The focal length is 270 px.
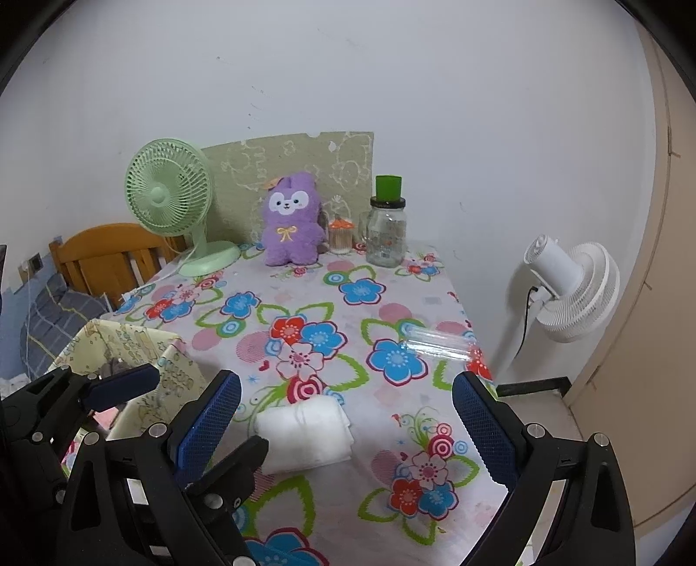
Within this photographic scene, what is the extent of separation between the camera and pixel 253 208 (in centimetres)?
64.9

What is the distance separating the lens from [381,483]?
0.203 metres

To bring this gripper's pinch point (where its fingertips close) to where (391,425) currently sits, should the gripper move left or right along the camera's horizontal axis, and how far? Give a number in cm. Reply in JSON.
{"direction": "right", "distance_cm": 4.7}

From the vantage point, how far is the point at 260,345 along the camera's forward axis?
1.196 feet

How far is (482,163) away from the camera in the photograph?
53.9 centimetres

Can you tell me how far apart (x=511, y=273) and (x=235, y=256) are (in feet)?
2.532

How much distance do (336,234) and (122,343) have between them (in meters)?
0.474

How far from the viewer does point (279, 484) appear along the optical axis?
202 mm

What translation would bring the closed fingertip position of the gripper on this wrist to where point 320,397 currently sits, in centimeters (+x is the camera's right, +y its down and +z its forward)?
(-2.7, 6.7, 13.6)

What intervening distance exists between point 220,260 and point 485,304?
0.759 m

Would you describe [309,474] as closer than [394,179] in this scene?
Yes

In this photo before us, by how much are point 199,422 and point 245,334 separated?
0.330 metres

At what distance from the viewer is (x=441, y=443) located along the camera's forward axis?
0.235 meters

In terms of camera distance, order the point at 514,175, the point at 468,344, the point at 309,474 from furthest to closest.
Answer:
1. the point at 514,175
2. the point at 468,344
3. the point at 309,474

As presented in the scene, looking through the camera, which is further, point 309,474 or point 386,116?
point 386,116

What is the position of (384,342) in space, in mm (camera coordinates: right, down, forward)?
(54, 62, 368)

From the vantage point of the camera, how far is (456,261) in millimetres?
689

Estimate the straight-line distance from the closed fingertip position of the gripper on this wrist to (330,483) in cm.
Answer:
15.5

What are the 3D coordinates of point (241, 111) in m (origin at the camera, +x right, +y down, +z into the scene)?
(-0.255, -0.458, 0.505)

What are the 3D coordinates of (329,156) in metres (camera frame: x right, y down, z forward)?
(-0.038, -0.333, 0.571)

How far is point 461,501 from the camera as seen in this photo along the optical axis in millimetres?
177

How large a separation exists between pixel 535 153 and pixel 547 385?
1082mm

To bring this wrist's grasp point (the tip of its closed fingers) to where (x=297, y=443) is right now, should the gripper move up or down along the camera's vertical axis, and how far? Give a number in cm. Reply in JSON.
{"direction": "down", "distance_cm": 9.9}

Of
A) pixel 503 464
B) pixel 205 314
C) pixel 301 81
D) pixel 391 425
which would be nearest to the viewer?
pixel 503 464

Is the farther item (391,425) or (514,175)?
(514,175)

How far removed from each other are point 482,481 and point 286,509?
187 mm

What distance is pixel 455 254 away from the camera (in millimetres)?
680
